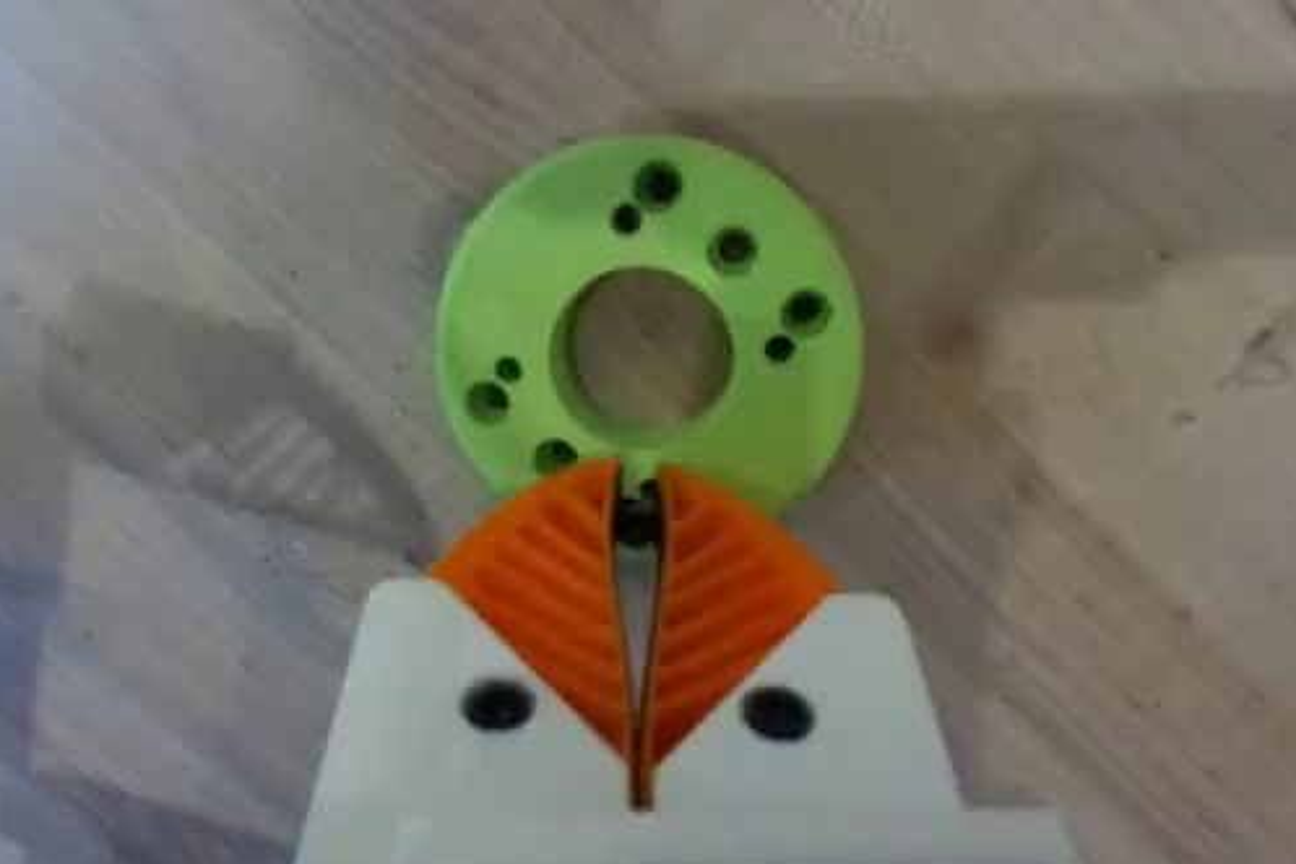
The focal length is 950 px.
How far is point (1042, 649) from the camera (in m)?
0.219
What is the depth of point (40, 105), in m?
0.221
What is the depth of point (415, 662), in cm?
14.2
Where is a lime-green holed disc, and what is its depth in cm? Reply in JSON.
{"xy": [631, 204], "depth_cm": 19.8}
